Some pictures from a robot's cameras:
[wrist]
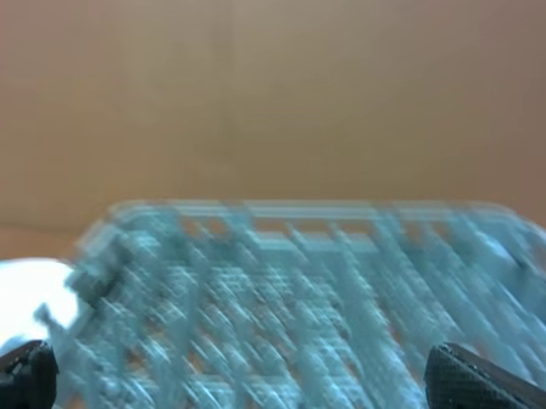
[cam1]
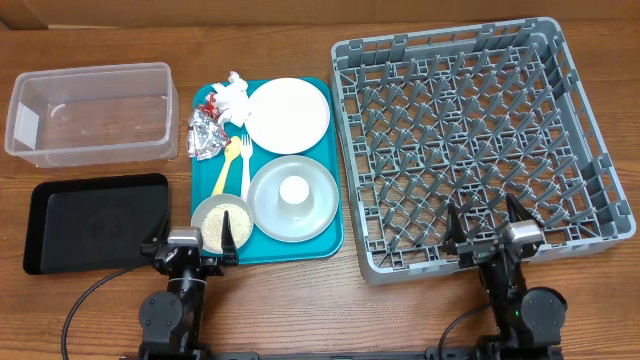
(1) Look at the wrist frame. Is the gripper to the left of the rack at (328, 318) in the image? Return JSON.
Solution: {"estimate": true}
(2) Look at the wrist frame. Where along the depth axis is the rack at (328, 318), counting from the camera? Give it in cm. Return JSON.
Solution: {"estimate_cm": 43.7}
